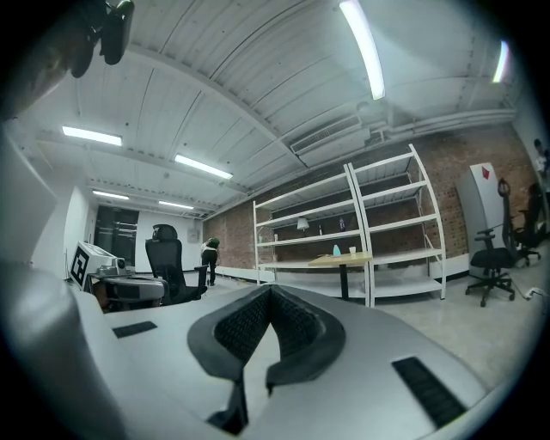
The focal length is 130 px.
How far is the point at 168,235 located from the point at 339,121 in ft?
8.749

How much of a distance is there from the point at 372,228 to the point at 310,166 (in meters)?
1.793

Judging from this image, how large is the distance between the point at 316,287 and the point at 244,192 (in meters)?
3.215

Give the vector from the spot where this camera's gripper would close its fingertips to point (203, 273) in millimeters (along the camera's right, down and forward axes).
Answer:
(-730, 504, 1140)

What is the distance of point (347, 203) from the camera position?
1.617 m

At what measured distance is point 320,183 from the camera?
1917 millimetres

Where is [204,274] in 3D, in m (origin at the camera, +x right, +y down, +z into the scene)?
(-0.727, 0.566, 1.247)

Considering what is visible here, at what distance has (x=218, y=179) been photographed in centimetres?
321.9

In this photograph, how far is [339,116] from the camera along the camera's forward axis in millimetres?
1654

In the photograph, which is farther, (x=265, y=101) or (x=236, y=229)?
(x=236, y=229)

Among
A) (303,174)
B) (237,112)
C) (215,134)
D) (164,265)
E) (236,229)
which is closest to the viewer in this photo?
(164,265)

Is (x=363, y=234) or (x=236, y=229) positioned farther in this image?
(x=236, y=229)

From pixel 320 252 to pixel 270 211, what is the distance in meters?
1.596

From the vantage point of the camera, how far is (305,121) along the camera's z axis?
1.823 meters

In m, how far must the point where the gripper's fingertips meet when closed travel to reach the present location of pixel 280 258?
3.015

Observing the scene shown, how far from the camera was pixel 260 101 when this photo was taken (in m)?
1.454

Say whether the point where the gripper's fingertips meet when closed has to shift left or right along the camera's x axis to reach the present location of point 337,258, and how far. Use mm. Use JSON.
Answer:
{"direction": "right", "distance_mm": 696}

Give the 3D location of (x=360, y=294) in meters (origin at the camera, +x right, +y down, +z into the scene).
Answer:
(1.149, 0.945, 1.371)

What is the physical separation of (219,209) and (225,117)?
394.8cm

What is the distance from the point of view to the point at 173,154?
83.01 inches

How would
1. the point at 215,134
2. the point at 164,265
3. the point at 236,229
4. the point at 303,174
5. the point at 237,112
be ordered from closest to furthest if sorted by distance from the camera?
the point at 164,265 → the point at 237,112 → the point at 215,134 → the point at 303,174 → the point at 236,229

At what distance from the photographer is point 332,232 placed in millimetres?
2308

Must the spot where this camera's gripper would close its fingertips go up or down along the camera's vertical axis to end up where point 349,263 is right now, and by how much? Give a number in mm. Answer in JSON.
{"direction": "down", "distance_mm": 308}

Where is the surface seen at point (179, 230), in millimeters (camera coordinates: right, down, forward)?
(-4189, 404, 5143)

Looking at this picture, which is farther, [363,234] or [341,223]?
[341,223]

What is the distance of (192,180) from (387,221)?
4508 millimetres

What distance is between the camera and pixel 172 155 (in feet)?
6.975
